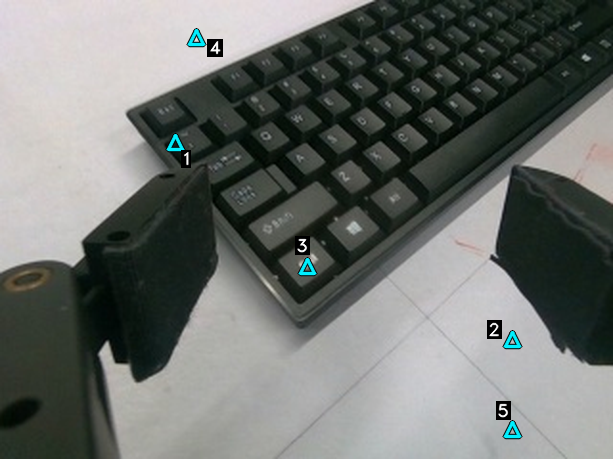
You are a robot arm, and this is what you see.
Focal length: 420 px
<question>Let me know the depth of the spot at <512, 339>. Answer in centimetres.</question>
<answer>16.2 centimetres.</answer>
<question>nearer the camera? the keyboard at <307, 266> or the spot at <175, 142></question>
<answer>The keyboard at <307, 266>.</answer>
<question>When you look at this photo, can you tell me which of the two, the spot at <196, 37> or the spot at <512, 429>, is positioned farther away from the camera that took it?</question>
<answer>The spot at <196, 37>, I'd say.</answer>
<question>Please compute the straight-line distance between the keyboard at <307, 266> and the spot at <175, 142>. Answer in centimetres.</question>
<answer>Close to 8.1 centimetres.</answer>
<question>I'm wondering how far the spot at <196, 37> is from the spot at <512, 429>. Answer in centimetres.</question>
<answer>It comes to 25.9 centimetres.</answer>
